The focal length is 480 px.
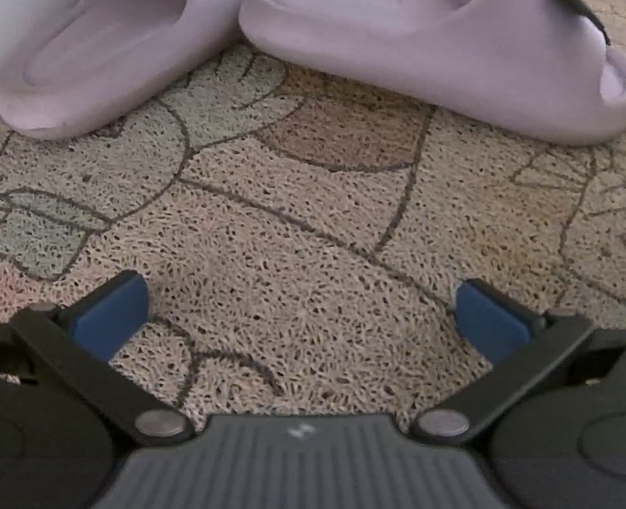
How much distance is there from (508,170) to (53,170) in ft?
0.654

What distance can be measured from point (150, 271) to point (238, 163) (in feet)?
0.199

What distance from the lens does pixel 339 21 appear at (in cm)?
20.4

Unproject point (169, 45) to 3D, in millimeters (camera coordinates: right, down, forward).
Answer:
(-69, -98, 207)

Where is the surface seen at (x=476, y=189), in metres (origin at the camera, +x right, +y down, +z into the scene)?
(0.067, -0.025, 0.189)

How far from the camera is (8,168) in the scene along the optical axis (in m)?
0.187

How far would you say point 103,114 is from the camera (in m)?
0.195

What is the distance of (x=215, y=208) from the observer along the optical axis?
17.9cm

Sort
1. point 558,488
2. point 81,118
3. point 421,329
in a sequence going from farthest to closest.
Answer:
point 81,118
point 421,329
point 558,488

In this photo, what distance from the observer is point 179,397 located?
13.3 cm

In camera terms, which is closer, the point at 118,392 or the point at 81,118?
the point at 118,392

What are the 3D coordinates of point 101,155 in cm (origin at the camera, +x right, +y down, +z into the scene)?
(-9.3, -4.1, 19.4)

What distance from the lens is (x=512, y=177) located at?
0.194m

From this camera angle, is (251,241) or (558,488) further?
(251,241)

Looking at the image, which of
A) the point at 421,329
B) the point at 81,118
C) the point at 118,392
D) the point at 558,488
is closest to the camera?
the point at 558,488

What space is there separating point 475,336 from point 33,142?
0.204 m

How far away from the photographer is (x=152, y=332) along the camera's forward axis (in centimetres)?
14.6

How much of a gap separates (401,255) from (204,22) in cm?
15.2

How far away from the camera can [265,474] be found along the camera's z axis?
53 millimetres

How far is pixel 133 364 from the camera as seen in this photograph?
0.453 feet

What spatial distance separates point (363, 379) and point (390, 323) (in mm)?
21

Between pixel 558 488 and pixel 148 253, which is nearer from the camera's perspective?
pixel 558 488

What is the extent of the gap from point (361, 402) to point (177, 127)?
0.145m
